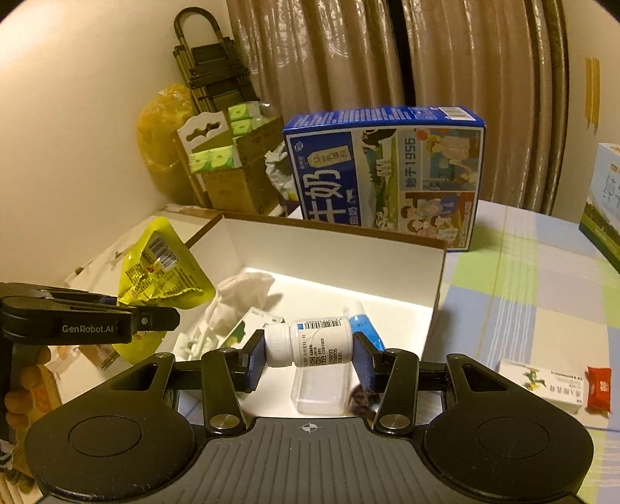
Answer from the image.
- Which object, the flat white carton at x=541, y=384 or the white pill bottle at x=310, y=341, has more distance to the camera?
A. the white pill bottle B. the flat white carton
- B.
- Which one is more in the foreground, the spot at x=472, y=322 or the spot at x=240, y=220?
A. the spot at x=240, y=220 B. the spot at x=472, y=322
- B.
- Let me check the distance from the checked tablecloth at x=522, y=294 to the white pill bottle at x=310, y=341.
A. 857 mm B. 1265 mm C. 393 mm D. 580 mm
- C.
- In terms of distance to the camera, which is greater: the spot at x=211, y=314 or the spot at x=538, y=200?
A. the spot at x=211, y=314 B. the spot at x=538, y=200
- B.
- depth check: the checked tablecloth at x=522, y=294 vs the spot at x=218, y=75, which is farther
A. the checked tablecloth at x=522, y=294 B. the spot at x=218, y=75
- B.
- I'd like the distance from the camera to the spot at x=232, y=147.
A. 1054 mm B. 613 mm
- A.
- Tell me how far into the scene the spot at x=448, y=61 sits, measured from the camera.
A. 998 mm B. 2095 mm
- A.
